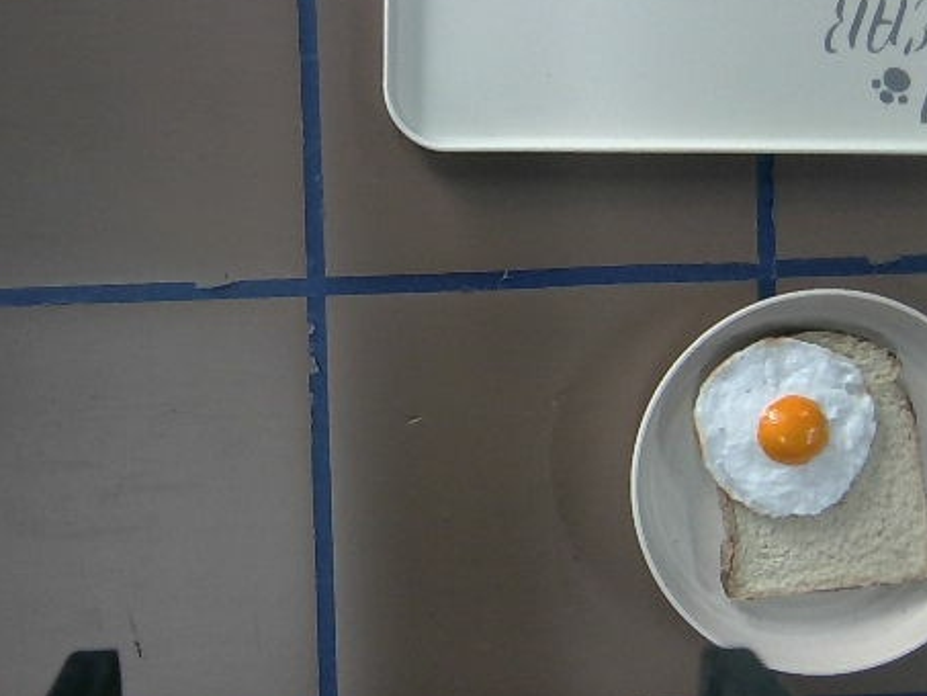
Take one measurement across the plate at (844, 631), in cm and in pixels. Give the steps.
Real size ~ 20.0 cm
Opposite edges: (804, 291), (804, 672)
Apparent size = 672 - 291 = 381 px
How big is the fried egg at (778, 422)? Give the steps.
Real size ~ 9.0 cm
Opposite edges: (703, 385), (862, 465)
Apparent size = sqrt((862 - 703)**2 + (465 - 385)**2) = 178 px
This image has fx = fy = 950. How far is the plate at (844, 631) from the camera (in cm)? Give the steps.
Depth = focal length * real size / apparent size = 950 * 20.0 / 381 = 49.9 cm
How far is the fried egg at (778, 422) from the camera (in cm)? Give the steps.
Depth = focal length * real size / apparent size = 950 * 9.0 / 178 = 48.0 cm
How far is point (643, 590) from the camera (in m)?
0.514
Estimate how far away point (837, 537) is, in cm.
49.4
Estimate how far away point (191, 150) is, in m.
0.505
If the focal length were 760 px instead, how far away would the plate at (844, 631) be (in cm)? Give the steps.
Depth = focal length * real size / apparent size = 760 * 20.0 / 381 = 39.9 cm
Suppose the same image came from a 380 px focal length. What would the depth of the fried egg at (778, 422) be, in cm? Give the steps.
Depth = focal length * real size / apparent size = 380 * 9.0 / 178 = 19.2 cm
